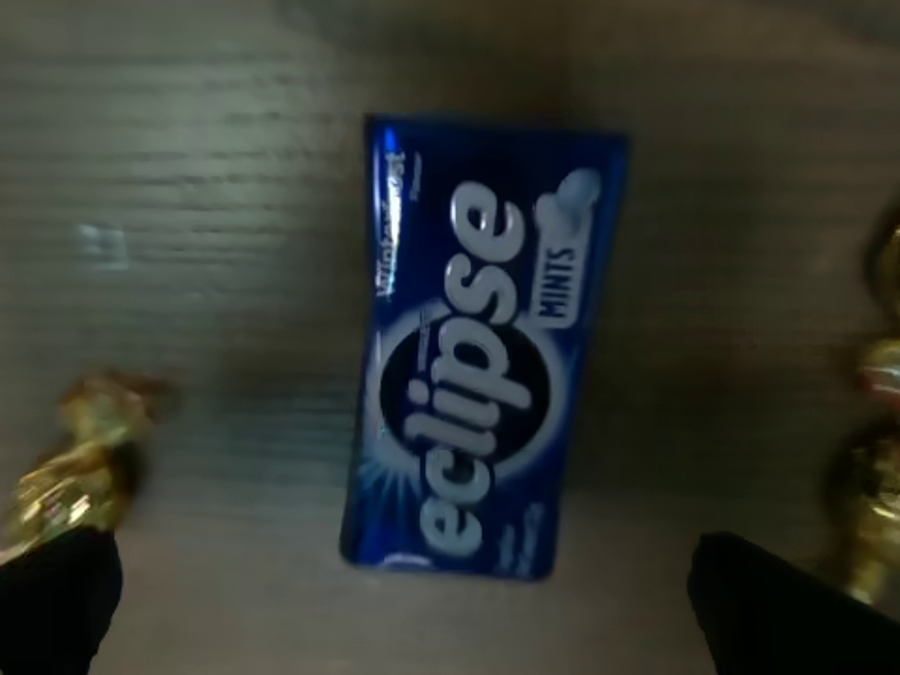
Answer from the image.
With respect to the fingers, the mint pack is located on the right.
The approach depth from the fingertips to the mint pack is about 0.7cm.
Judging by the wrist camera, the tool tip reaches alignment with the mint pack by moving up.
